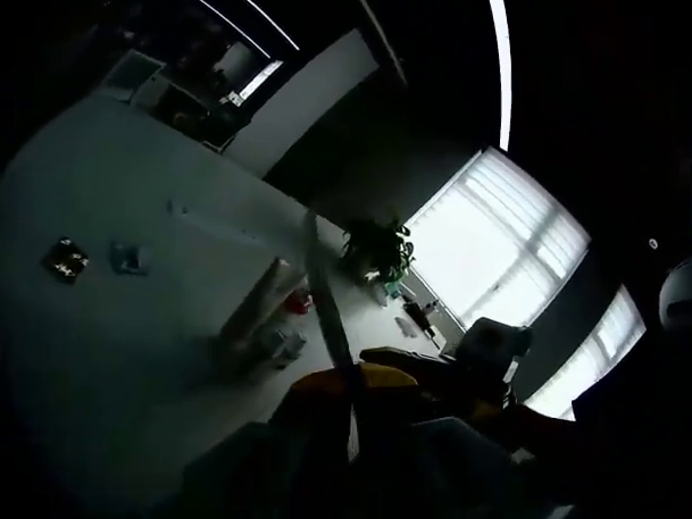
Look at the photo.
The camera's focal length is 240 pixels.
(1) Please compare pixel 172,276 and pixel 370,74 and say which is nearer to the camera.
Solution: pixel 172,276
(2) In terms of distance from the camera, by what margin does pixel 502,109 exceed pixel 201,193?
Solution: 0.90m
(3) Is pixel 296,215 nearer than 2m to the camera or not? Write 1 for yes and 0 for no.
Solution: 1
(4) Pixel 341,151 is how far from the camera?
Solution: 3.07m
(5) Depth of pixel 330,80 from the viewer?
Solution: 2.35m
